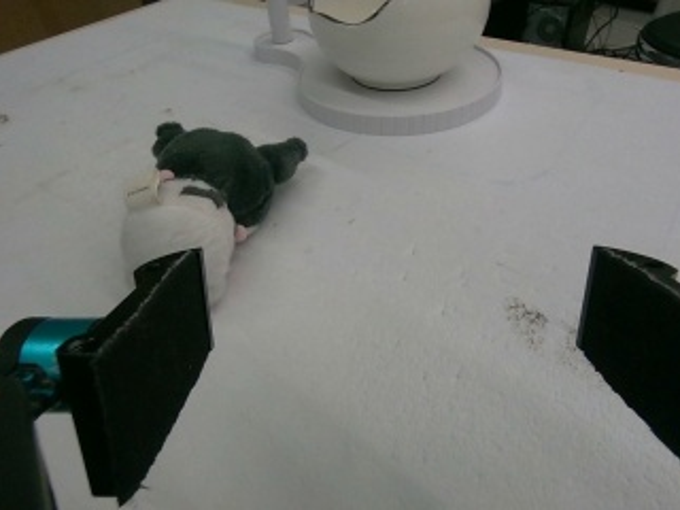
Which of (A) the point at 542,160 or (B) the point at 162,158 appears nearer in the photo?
(B) the point at 162,158

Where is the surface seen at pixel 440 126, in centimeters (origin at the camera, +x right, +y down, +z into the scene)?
(7.1, -9.1, 32.6)

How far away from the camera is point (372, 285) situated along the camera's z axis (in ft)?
0.738

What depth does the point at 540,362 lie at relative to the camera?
18.6 cm

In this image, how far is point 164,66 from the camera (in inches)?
18.31

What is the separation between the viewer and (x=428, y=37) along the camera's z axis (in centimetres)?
30.5

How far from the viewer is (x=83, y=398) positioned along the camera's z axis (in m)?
0.065

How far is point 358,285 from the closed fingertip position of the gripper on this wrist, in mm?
114

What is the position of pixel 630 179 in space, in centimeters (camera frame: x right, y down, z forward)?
(17.2, -4.5, 27.0)

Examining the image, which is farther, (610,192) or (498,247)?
(610,192)

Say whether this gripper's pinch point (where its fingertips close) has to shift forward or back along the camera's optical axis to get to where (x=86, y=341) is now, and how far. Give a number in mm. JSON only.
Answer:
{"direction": "back", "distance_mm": 44}

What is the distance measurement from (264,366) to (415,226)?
4.47 inches

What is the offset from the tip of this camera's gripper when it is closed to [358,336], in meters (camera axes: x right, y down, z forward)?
(-0.002, 0.030, 0.091)

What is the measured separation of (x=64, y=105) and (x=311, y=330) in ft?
1.179

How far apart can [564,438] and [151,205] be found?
0.184 meters

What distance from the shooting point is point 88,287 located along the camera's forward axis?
0.240 meters

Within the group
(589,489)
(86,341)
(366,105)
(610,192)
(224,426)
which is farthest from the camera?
(366,105)

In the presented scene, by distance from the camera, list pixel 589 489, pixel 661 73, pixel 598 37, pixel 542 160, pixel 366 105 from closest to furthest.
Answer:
pixel 589 489 < pixel 542 160 < pixel 366 105 < pixel 661 73 < pixel 598 37

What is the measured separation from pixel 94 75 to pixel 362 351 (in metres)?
0.434

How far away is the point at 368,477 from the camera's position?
15.9 cm

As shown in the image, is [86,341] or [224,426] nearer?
[86,341]

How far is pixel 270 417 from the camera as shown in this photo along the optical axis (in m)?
0.178

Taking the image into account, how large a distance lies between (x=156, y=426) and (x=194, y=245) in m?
0.125

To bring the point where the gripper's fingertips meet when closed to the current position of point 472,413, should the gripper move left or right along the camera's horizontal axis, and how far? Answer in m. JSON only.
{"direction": "right", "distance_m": 0.040}

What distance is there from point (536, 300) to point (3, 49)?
6.629 feet

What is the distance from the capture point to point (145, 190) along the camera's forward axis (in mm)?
196

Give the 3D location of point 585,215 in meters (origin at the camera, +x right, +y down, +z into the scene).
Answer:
(0.134, -0.021, 0.250)
